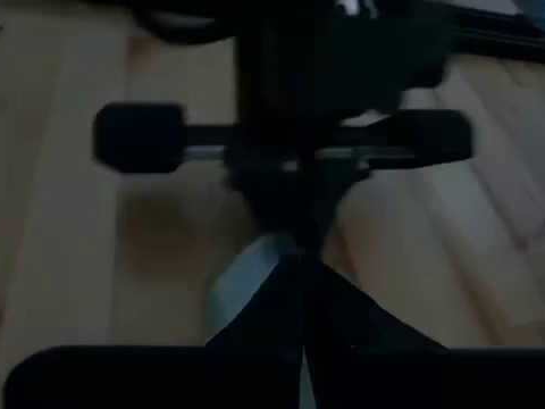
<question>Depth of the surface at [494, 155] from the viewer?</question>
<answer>Roughly 334 mm.</answer>
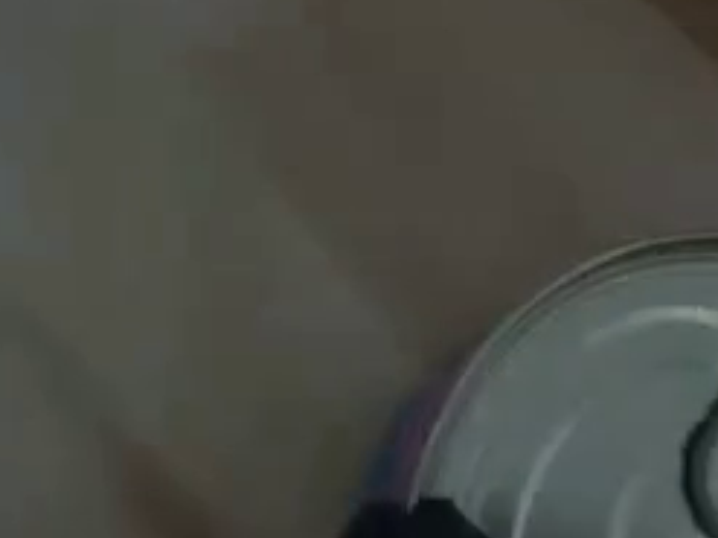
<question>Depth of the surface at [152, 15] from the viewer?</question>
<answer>Roughly 162 mm.</answer>
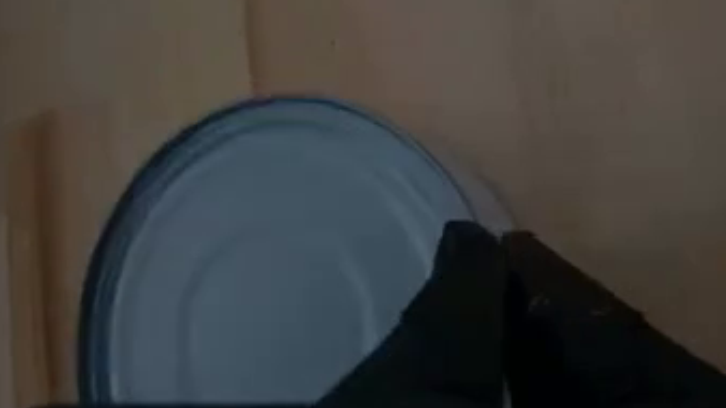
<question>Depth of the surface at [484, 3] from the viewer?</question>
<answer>Roughly 136 mm.</answer>
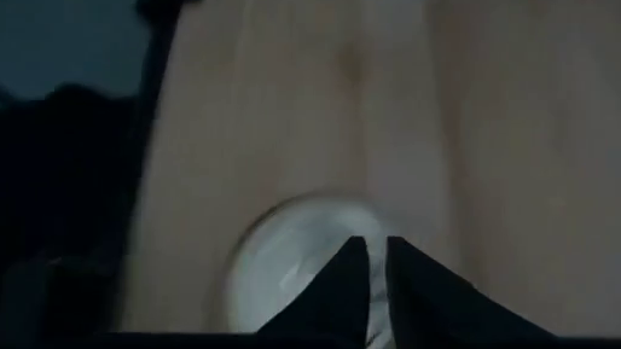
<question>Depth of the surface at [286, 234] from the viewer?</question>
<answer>Roughly 180 mm.</answer>
